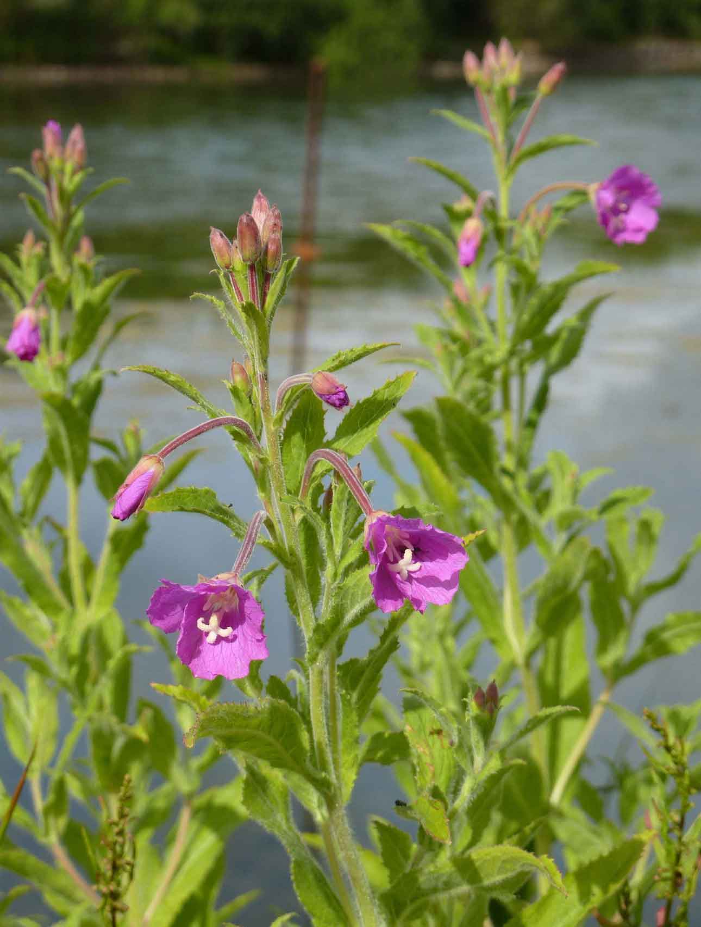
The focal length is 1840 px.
Q1. Please, the length of the unopened flower bud at (137, 486) in m?
A1. 0.018 m.

Q2. what's the real distance the lance-shaped leaf at (259, 735) to the purple flower at (211, 625)
(Unit: m)
A2. Looks like 0.030 m.

Q3. Depth to the purple flower at (211, 625), please. (Unit: m)
A3. It's about 0.432 m away.

Q4. I'd like to know the width of the unopened flower bud at (137, 486). (Unit: m)
A4. Looks like 0.007 m.

